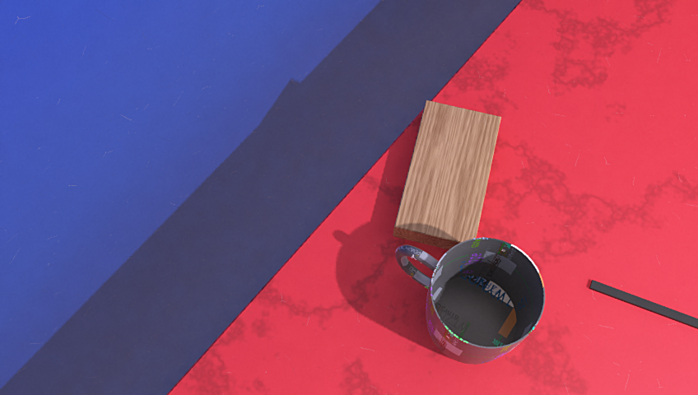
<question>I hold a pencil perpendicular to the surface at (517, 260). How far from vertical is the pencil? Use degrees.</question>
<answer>89</answer>
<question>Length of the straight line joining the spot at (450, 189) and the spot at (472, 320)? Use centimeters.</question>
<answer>12.4</answer>
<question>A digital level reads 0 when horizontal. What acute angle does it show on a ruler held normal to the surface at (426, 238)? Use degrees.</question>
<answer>1</answer>
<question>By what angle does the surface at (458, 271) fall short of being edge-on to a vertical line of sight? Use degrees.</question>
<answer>6</answer>
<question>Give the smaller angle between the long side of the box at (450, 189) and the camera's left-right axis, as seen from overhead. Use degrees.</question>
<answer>76</answer>
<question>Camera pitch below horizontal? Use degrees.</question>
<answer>68</answer>
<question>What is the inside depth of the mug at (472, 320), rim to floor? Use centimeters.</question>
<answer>9.1</answer>
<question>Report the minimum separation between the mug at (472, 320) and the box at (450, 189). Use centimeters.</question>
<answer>1.7</answer>
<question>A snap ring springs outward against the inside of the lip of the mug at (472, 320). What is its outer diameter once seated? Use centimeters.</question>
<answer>9.1</answer>
